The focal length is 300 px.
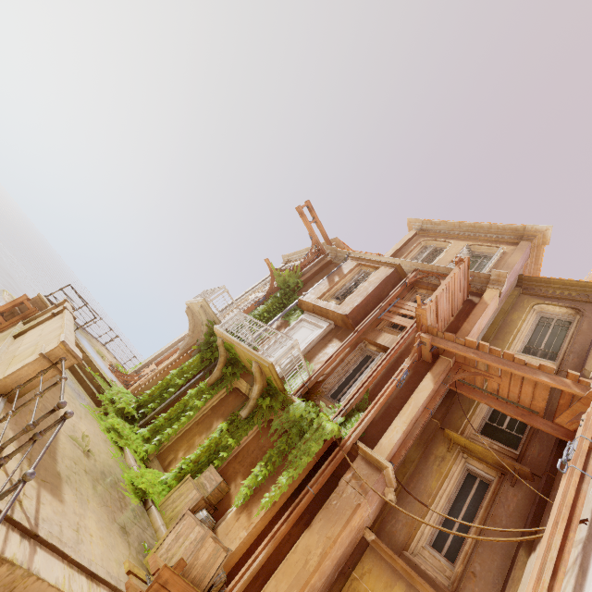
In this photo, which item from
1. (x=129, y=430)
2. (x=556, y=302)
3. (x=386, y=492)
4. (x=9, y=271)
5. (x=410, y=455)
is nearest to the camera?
(x=386, y=492)

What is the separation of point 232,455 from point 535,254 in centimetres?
1498

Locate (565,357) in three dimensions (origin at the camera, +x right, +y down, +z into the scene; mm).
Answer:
(9209, 2101, 10109)

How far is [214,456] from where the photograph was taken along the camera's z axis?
8.67 m

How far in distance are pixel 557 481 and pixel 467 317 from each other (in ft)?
16.0

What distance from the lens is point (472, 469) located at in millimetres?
8531

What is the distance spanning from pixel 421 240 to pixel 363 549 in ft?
44.3

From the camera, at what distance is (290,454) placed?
7816 mm

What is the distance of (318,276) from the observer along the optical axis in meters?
16.1

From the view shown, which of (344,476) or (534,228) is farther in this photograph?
(534,228)

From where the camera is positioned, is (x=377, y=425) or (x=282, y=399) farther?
(x=282, y=399)

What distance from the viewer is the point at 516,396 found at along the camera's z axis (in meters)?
8.45

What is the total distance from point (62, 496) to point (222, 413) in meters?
6.03

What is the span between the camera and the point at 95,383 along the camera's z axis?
10562 millimetres

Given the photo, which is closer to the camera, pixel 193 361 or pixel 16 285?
pixel 193 361

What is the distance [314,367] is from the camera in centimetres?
1088

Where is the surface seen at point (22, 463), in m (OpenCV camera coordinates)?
(-3.91, 2.40, 4.23)

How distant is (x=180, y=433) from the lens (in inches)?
399

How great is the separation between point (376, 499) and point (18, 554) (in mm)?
6793

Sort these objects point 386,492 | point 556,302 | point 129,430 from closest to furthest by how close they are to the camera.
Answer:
point 386,492 → point 129,430 → point 556,302

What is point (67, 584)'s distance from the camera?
3.47 meters

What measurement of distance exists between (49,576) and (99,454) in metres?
4.25

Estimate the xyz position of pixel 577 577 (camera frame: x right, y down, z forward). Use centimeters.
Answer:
(445, 445, 468)
